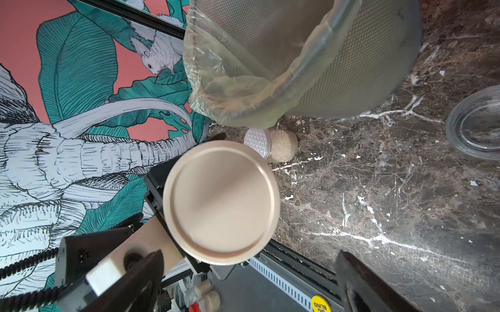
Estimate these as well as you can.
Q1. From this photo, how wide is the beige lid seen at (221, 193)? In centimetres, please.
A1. The beige lid seen at (221, 193): about 8.3 centimetres.

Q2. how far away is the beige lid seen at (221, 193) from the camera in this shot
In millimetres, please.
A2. Roughly 122 millimetres from the viewpoint.

